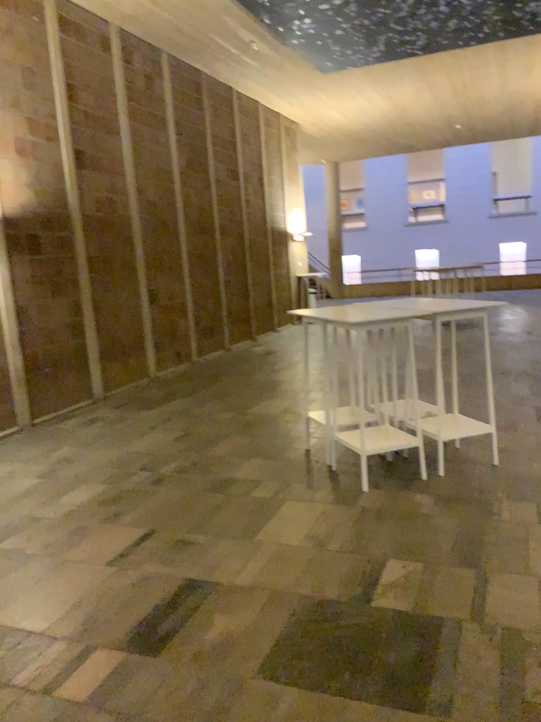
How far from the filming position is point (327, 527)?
356cm

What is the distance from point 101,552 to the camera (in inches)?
136

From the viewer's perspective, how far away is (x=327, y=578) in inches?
118

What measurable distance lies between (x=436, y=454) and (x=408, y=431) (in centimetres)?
28

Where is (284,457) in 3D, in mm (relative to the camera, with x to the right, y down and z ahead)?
(123, 834, 4812)

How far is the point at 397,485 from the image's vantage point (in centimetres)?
414

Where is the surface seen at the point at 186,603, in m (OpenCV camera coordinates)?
(-0.40, 1.20, 2.86)

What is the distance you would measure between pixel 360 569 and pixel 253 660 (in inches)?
32.9

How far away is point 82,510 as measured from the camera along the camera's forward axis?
160 inches

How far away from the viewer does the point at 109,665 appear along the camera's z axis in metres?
2.45

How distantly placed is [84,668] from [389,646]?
1.25 meters

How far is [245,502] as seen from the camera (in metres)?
4.03

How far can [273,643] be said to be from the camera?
2.52 m

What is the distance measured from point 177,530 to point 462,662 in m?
1.88

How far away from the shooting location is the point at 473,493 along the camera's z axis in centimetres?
390

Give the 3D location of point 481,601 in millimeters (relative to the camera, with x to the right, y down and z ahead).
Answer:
(960, 1118, 2703)
